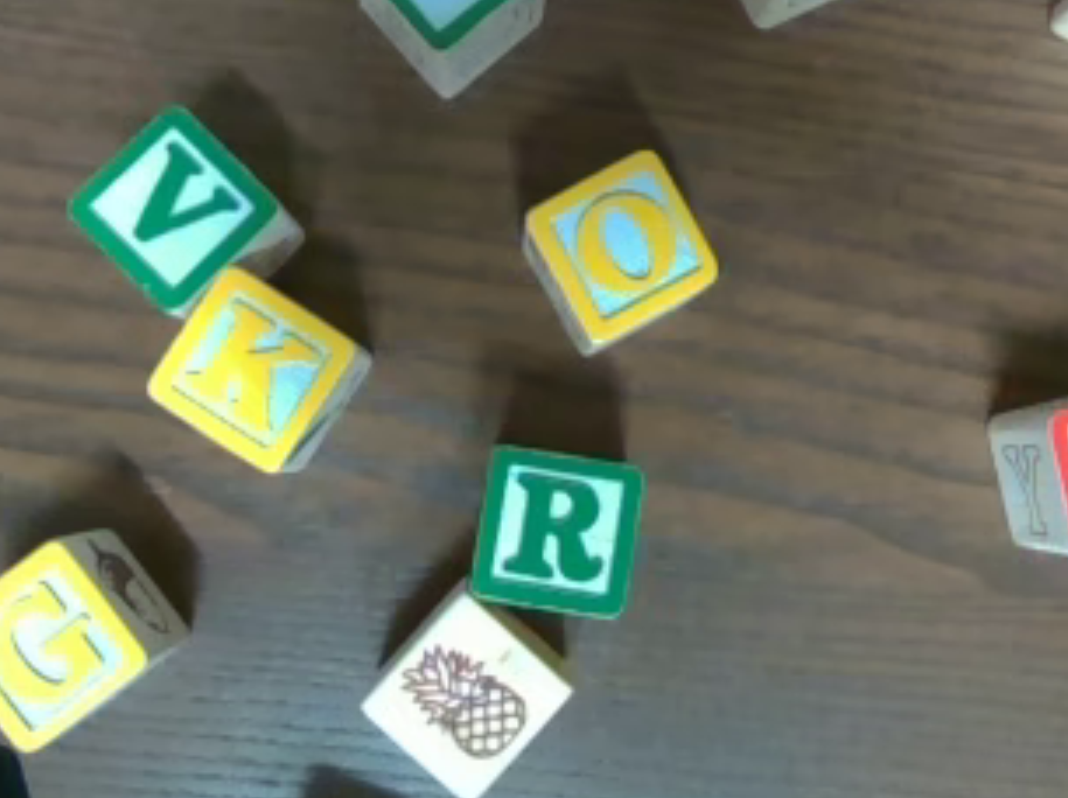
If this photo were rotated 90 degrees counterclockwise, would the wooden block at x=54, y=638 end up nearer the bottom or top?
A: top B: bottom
B
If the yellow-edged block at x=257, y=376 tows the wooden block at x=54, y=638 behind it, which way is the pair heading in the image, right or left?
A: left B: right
B
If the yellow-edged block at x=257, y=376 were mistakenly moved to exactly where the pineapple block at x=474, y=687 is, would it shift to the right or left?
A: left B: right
B
